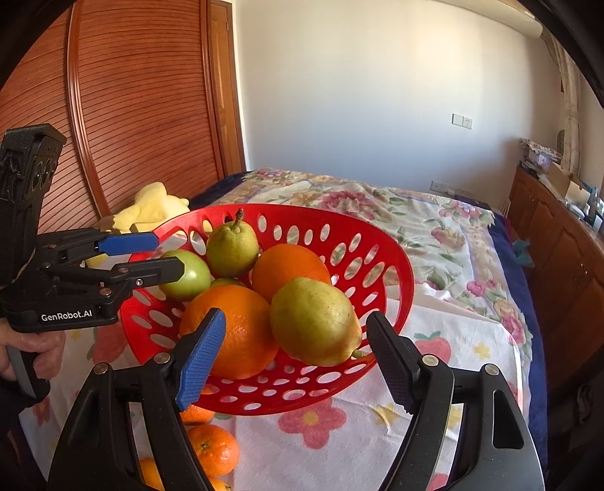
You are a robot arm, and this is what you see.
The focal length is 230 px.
**Where in the image do you see the strawberry-print cloth, and how far from the camera (in cm)?**
(446, 340), 20.9cm

**Locate the red perforated basket with one point.**
(389, 260)

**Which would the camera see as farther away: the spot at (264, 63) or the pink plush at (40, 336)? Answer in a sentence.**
No pink plush in view, so I can't say.

**If you measured from the camera, how much farther would the spot at (437, 161) be than the spot at (436, 204)? In cm, please. Tell me briefly.**
Roughly 53.4cm farther from the camera.

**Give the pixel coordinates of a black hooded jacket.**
I can't answer that: there isn't a black hooded jacket in the photo.

